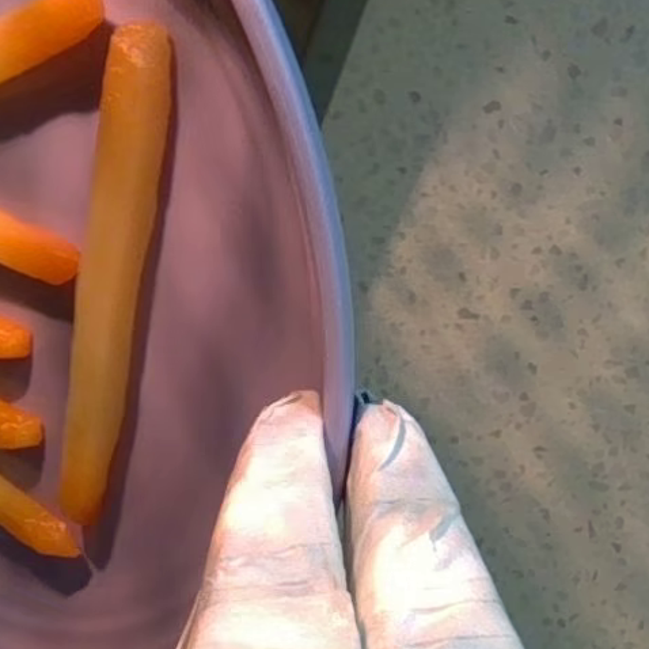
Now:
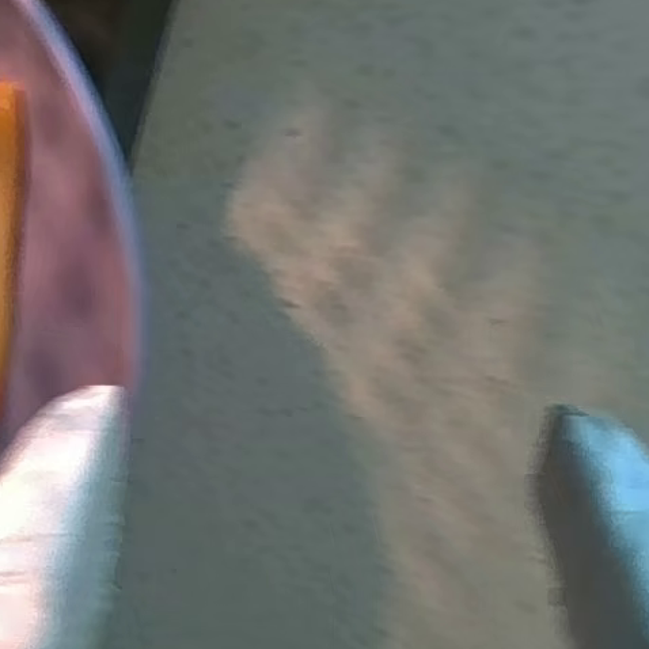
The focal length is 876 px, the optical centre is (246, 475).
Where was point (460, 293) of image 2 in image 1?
out of view
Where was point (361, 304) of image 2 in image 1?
[566, 316]
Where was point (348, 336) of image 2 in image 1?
[545, 353]
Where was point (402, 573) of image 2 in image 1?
[585, 626]
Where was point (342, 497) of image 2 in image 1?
[519, 539]
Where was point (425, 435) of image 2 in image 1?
[632, 470]
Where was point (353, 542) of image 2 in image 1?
[527, 589]
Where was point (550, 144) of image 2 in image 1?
out of view
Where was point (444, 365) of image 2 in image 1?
out of view
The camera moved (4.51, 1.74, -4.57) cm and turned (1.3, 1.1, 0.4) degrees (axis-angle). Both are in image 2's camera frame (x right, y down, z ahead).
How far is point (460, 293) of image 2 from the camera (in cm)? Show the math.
Match in image 1: out of view, so can't triangulate
Depth: about 27.4 cm
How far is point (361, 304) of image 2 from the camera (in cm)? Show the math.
Match in image 1: (566, 316)
Lens distortion: small
Without the rotation = (566, 316) rotated by (-1.3, -1.1, -0.4) degrees = (545, 335)
Parallax in x = 545 - 361 = 184 px
Pixels from centre = 545 - 246 = 299 px
Depth = (focal length * move right - pixels from centre * move ahead) / parallax = (876 * 4.51 - 299 * (-4.57)) / 184 = (3950.76 - (-1366.43)) / 184 = 5317.19 / 184 = 28.9 cm
